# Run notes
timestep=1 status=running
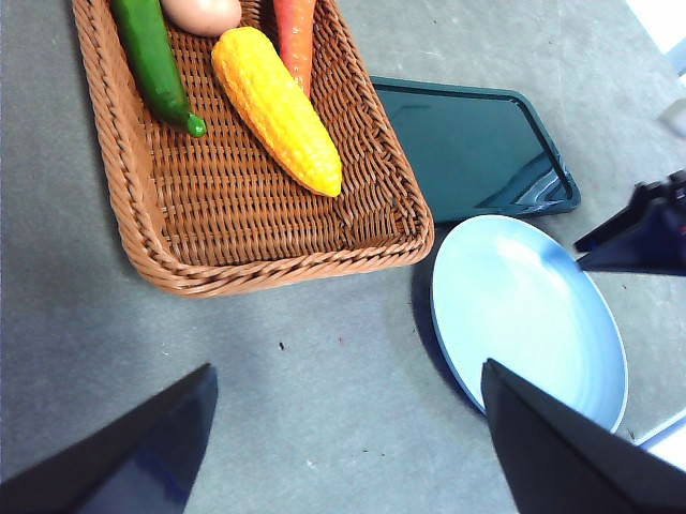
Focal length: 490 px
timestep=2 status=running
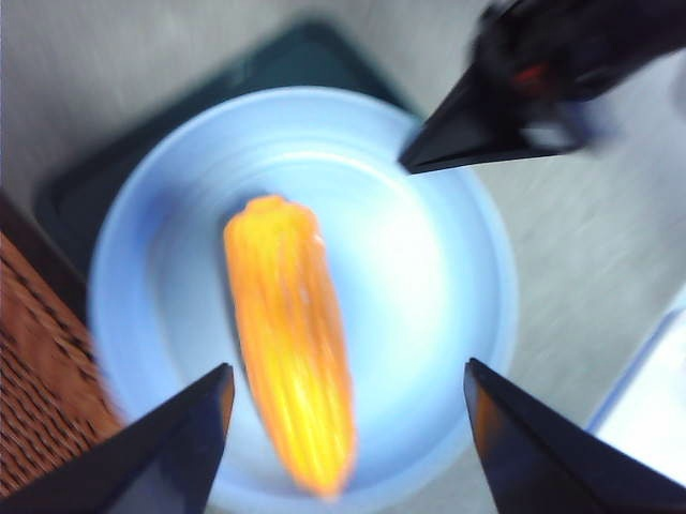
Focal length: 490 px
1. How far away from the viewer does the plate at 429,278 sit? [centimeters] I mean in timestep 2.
31.6 cm
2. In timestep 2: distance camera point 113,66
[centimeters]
36.1 cm
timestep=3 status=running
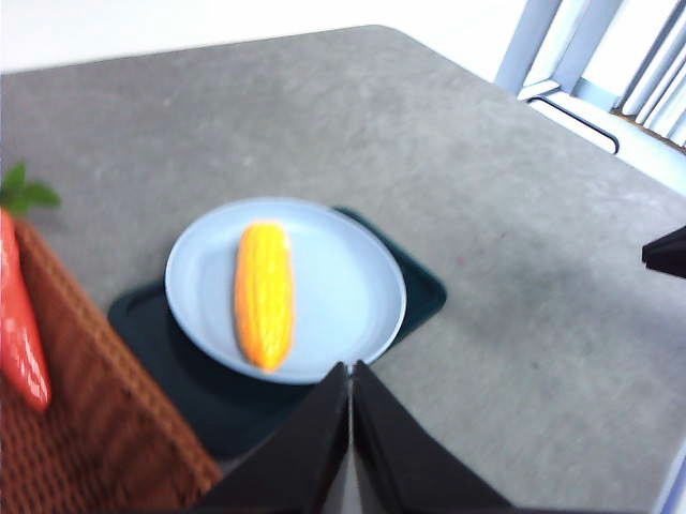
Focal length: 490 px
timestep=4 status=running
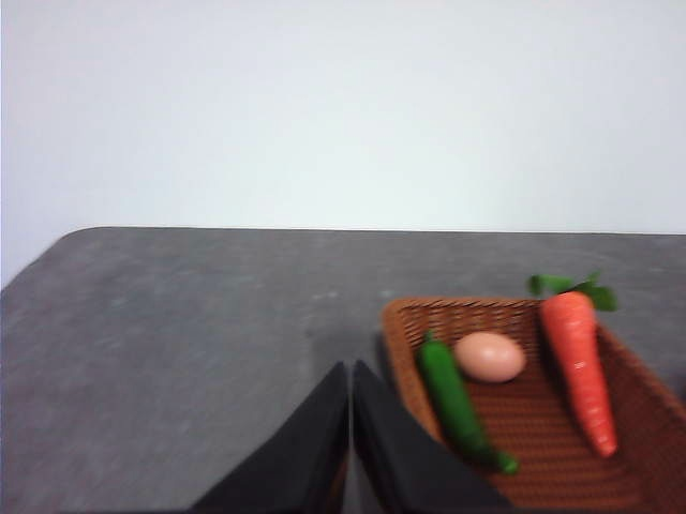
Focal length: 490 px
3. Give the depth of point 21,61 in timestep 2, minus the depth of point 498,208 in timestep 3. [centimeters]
-27.8 cm
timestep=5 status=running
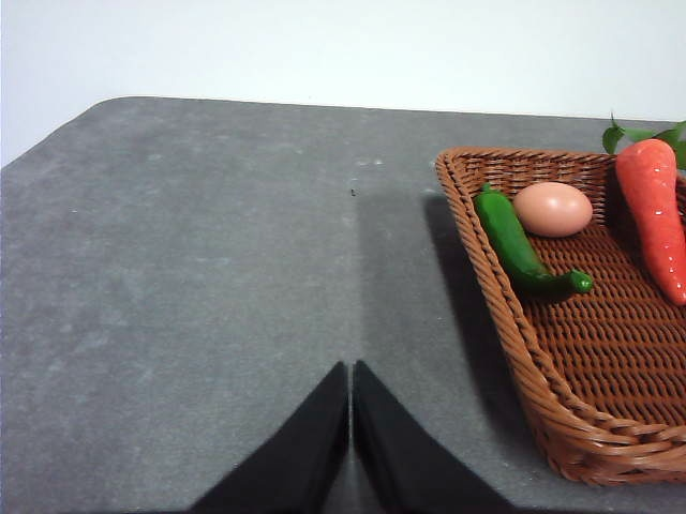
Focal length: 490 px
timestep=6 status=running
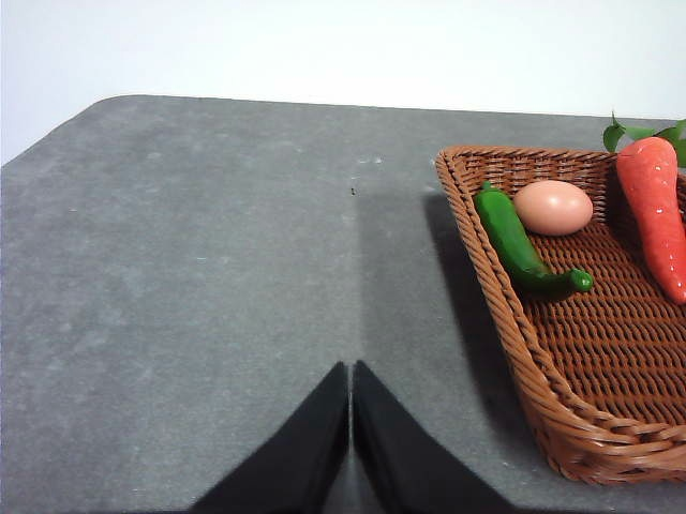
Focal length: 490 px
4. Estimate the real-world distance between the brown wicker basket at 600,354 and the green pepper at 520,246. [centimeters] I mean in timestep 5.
8.5 cm
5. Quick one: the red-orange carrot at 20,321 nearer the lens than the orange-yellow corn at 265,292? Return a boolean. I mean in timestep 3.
true
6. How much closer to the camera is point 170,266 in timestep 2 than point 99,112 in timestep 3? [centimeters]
30.0 cm
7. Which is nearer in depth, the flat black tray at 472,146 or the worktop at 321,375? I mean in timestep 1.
the worktop
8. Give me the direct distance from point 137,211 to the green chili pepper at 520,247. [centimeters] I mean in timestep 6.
31.0 cm
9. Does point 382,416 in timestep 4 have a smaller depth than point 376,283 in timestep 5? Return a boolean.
true
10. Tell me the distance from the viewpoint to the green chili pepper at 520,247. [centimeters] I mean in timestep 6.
32.8 cm
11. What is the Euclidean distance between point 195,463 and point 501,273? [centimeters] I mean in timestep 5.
17.7 cm
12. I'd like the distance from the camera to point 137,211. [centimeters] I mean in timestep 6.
41.5 cm
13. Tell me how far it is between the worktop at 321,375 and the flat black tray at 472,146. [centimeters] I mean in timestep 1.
30.7 cm
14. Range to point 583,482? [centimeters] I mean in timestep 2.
7.2 cm
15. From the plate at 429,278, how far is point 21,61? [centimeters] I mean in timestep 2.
32.5 cm
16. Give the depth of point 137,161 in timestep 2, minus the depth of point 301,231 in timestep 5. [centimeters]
-6.6 cm
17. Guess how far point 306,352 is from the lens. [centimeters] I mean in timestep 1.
31.8 cm
